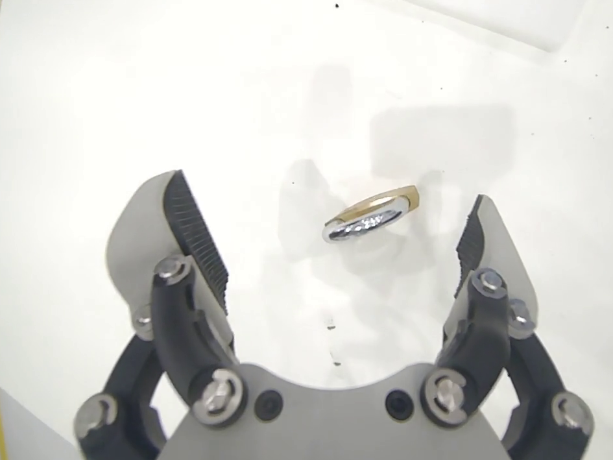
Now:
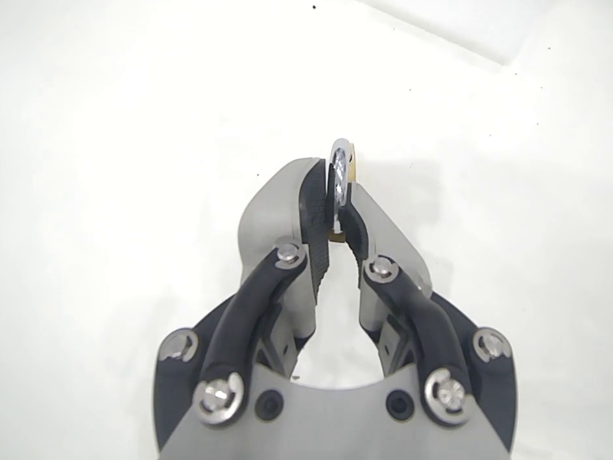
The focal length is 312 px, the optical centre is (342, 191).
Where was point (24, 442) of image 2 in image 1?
hidden
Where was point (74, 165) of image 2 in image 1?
[135, 176]
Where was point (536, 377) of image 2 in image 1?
[575, 382]
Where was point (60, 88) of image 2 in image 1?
[114, 107]
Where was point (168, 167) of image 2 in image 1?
[213, 177]
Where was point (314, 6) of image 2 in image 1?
[337, 5]
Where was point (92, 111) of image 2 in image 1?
[144, 127]
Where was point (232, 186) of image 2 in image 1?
[270, 193]
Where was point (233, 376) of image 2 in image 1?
on the gripper
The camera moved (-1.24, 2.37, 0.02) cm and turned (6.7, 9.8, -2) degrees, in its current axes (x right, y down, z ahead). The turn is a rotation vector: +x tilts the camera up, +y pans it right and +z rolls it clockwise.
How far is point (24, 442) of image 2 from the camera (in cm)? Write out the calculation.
In image 1: hidden, so can't triangulate
Depth: about 18.3 cm
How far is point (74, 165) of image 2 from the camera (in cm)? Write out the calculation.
In image 1: (135, 176)
Lens distortion: too large to triangulate
Depth: about 18.2 cm
